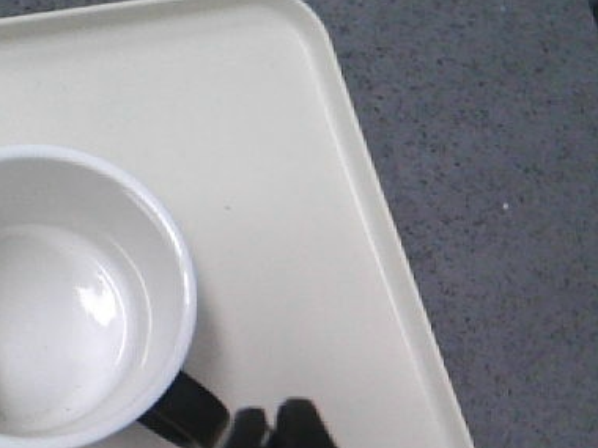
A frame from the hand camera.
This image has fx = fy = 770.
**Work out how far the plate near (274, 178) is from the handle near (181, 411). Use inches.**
I'd say 5.6 in.

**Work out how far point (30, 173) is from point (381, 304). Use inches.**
I'd say 7.2 in.

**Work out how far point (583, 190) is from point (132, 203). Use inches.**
I'd say 11.0 in.

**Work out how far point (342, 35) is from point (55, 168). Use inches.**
I'd say 7.9 in.

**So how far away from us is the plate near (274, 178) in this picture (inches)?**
Depth: 14.3 in.

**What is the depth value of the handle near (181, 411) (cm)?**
The handle near (181, 411) sits about 24.9 cm away.

